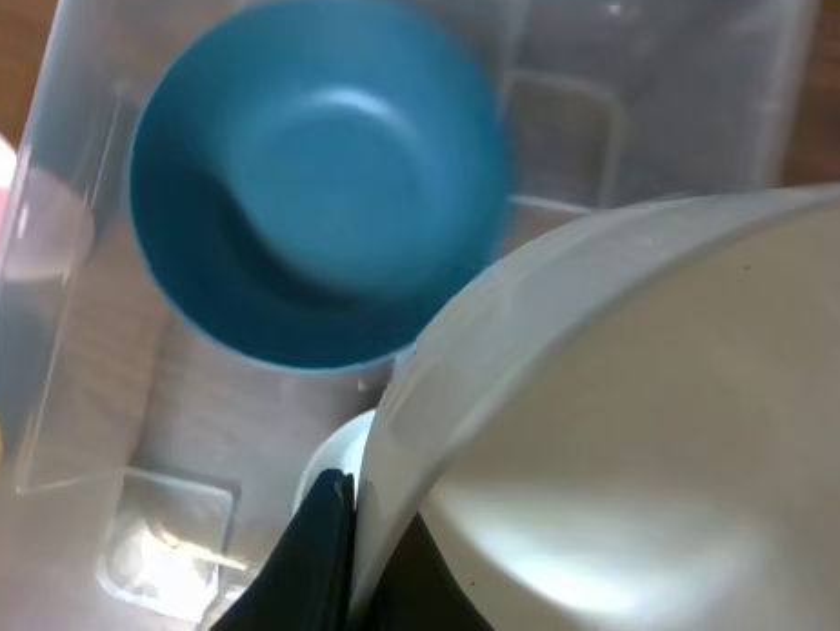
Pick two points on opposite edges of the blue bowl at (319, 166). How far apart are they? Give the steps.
True span ≈ 16.1 cm
Opposite edges: (185, 315), (448, 38)
Span in pixels = sqrt((448 - 185)^2 + (315 - 38)^2) = 382 px
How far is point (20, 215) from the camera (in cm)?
21.9
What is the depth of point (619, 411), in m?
0.129
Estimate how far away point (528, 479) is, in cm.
13.3
